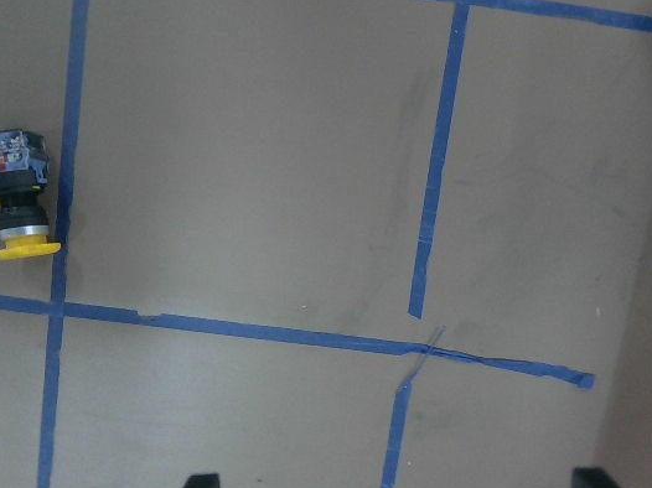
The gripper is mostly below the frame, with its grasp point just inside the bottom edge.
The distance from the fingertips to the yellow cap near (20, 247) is 296 mm.
